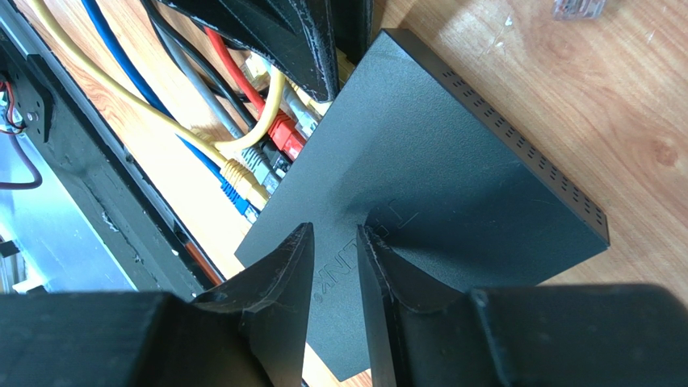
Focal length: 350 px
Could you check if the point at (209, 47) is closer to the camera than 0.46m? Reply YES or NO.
YES
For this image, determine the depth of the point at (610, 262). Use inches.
The depth is 4.9in.
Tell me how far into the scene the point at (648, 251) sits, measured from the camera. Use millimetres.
The camera is 118mm from the point at (648, 251).
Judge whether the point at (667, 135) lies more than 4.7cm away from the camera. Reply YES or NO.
YES
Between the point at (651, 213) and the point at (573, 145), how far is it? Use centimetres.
They're about 3.2cm apart.
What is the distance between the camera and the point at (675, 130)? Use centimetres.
Maybe 10.4cm.
